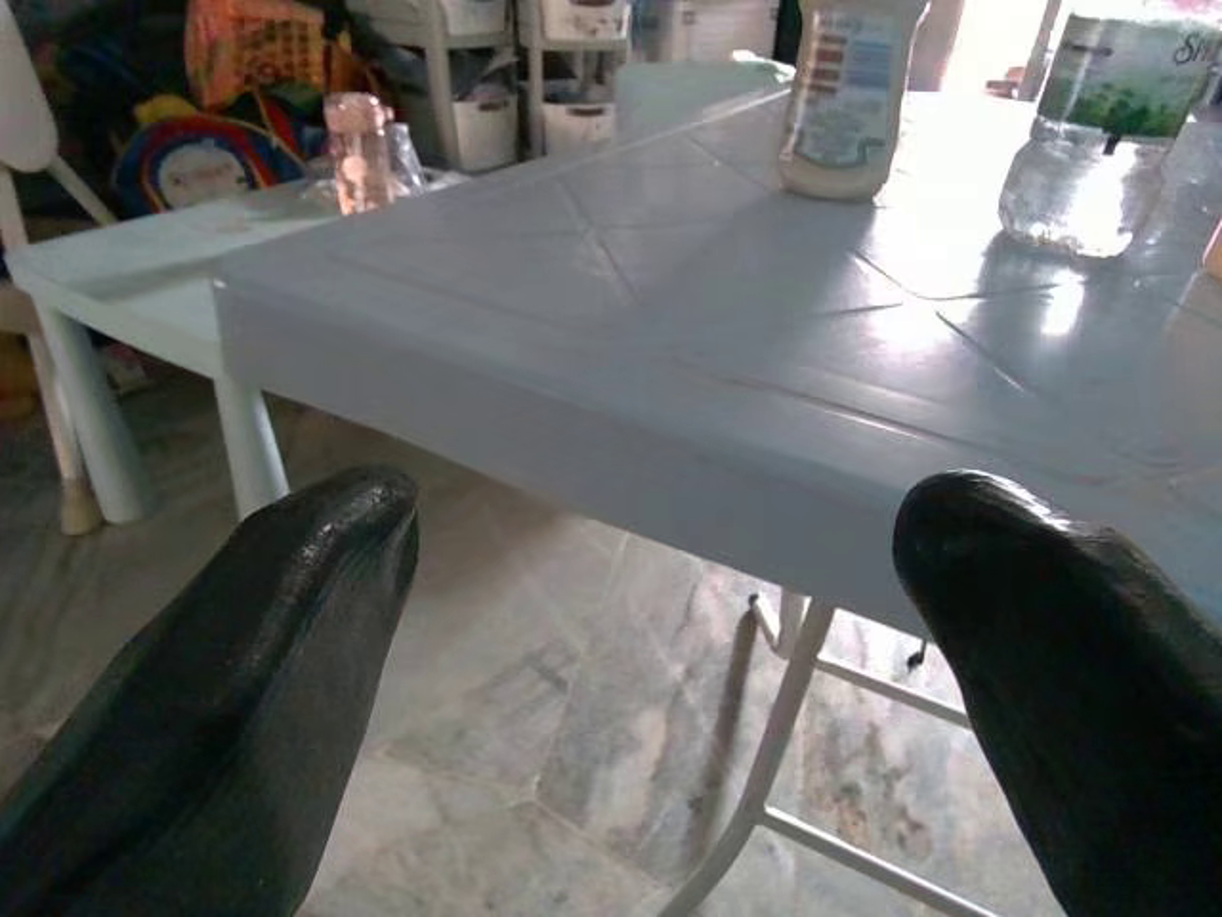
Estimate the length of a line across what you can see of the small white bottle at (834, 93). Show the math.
Real size ≈ 5.2 cm
Edges: (794, 87), (899, 103)
Size in the image = sqrt((899 - 794)^2 + (103 - 87)^2) = 106 px
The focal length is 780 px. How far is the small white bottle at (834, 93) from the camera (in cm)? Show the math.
Depth = focal length * real size / size in the image = 780 * 5.2 / 106 = 38.3 cm
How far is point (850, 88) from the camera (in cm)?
37.6
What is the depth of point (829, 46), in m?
0.371
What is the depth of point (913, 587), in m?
0.100
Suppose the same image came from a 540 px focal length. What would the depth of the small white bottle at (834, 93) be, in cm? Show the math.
Depth = focal length * real size / size in the image = 540 * 5.2 / 106 = 26.5 cm
